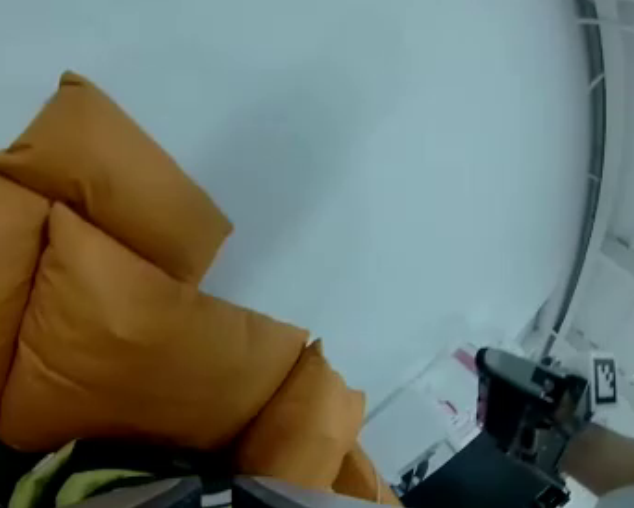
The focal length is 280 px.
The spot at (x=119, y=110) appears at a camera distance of 29.2cm.
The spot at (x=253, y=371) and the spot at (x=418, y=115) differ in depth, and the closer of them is the spot at (x=253, y=371).
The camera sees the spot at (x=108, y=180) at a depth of 27.9cm.
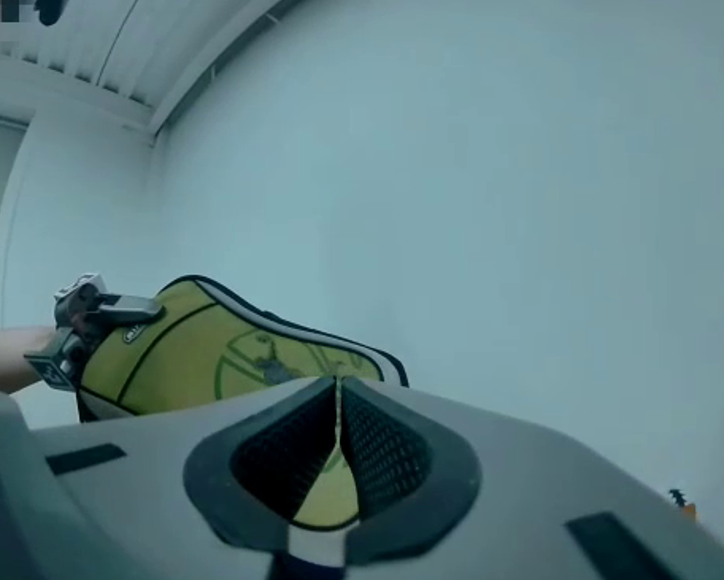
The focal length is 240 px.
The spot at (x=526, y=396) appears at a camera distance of 41.2cm.
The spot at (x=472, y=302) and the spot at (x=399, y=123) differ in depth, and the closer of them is the spot at (x=472, y=302).
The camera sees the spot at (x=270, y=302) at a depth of 70.4cm.
